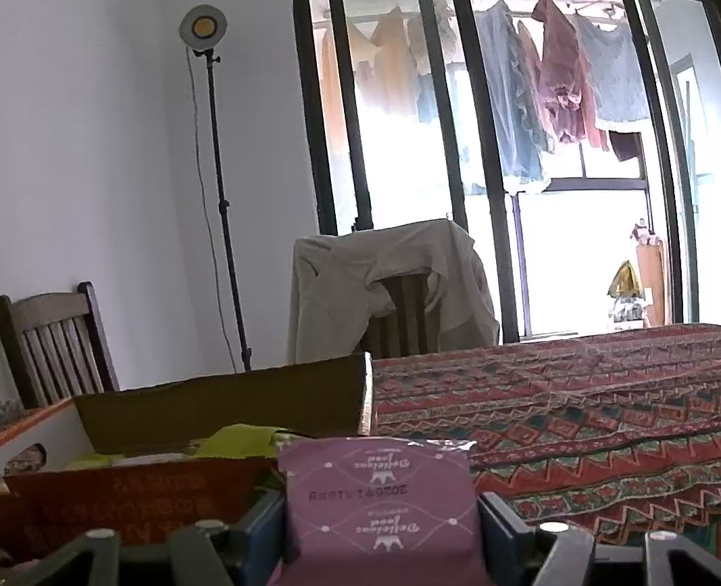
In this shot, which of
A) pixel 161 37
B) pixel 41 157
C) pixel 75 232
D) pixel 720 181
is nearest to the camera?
pixel 41 157

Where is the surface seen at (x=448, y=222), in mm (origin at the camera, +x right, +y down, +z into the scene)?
(222, -186, 1274)

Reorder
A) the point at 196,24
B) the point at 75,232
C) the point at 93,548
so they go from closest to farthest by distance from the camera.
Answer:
1. the point at 93,548
2. the point at 75,232
3. the point at 196,24

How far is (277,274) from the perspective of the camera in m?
2.08

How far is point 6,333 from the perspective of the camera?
882 mm

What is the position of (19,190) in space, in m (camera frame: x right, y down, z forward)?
(-0.834, -0.292, 1.021)

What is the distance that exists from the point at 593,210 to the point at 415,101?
6.325 feet

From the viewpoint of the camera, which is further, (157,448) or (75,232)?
(75,232)

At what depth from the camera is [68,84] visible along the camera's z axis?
4.105ft

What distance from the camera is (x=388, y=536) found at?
0.11m

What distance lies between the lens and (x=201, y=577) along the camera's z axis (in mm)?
69

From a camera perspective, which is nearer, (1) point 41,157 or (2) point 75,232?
(1) point 41,157

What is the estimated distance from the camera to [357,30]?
236.4 centimetres

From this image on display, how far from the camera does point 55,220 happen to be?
46.24 inches

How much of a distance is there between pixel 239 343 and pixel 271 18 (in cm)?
148.2

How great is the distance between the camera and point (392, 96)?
2396mm

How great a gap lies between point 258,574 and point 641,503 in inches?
9.99

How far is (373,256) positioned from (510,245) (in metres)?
1.04

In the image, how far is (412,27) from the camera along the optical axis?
2.36m

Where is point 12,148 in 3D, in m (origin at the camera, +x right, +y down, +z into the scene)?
(-0.850, -0.400, 0.991)

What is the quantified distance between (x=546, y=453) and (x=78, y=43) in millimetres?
1706

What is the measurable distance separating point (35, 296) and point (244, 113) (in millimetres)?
1314

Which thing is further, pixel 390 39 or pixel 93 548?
pixel 390 39
